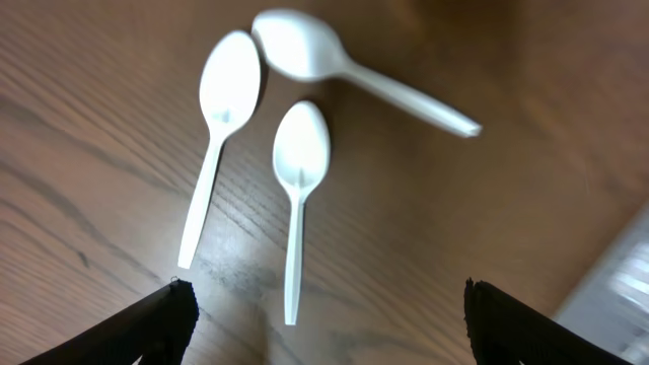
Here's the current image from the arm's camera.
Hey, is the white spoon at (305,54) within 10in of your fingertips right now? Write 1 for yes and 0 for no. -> 1
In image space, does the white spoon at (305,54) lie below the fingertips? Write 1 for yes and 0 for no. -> 0
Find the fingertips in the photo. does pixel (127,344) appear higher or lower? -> lower
